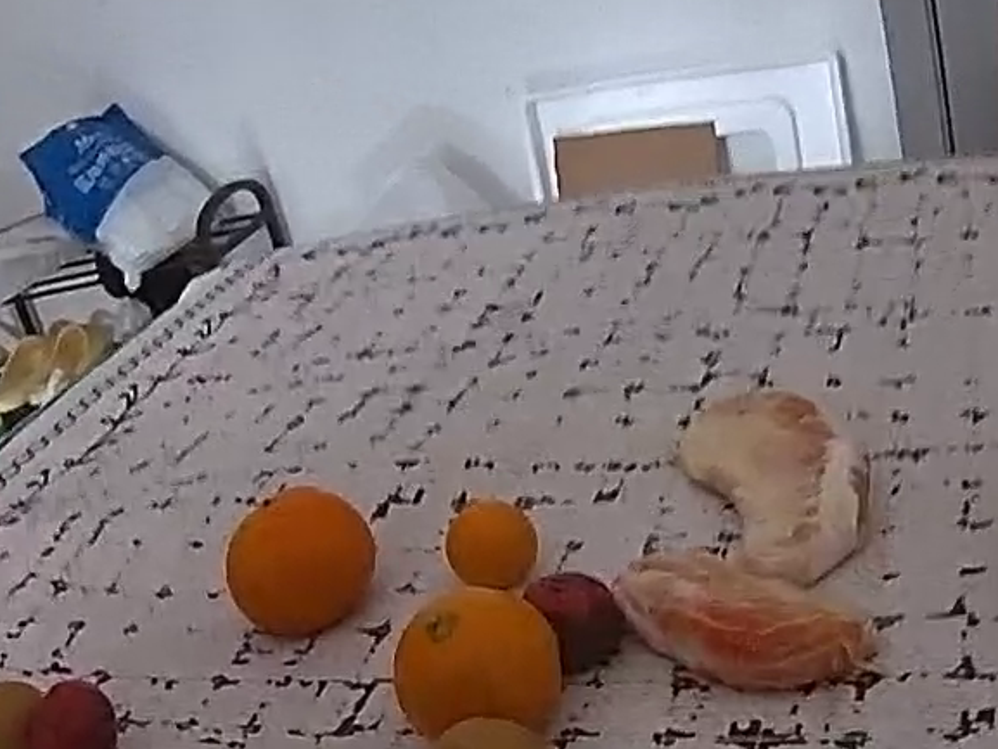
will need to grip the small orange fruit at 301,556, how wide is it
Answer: About 4.3 cm
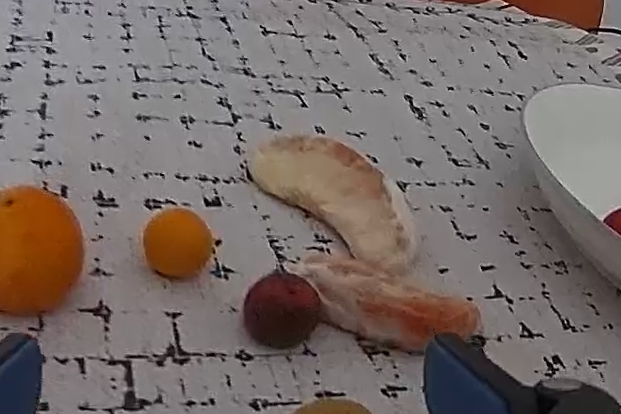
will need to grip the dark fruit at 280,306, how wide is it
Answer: About 2.5 cm
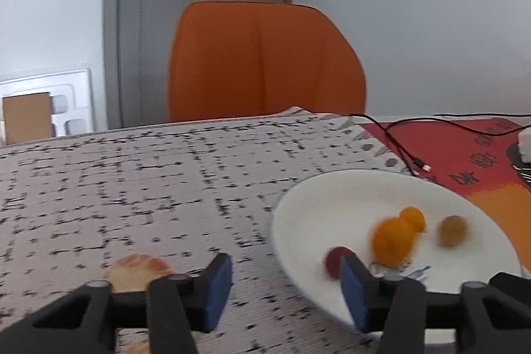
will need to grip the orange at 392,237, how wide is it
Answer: About 3.5 cm
